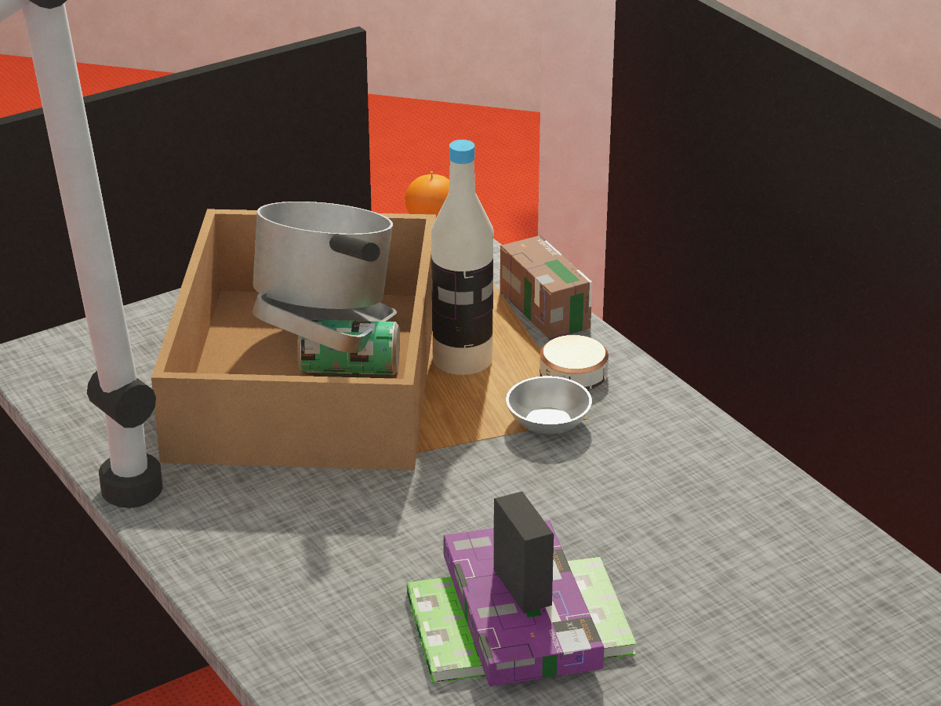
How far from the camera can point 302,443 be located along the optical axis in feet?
7.710

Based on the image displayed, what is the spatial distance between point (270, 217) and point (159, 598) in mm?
578

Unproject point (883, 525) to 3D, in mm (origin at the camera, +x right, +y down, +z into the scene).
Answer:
(562, 234, 2753)

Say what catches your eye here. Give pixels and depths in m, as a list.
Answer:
- bottle (462, 272): 2.453 m
- box (523, 551): 2.037 m

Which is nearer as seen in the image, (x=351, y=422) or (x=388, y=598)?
(x=388, y=598)

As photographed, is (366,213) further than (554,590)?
Yes

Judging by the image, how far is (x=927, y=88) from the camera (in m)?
4.905

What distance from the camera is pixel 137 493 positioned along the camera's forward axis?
2.291 meters

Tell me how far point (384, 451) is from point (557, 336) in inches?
14.08

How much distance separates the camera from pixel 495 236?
4.648 meters

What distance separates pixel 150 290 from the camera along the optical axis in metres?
2.992

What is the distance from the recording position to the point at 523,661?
202.1cm

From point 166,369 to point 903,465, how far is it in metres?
0.993

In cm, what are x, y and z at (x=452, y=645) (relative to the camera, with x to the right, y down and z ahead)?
(-1.9, 30.1, 208.1)

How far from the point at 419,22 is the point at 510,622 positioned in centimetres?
327.4

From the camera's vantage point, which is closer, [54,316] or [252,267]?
[252,267]

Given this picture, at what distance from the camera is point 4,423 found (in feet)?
9.700

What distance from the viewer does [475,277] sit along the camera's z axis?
2461 millimetres
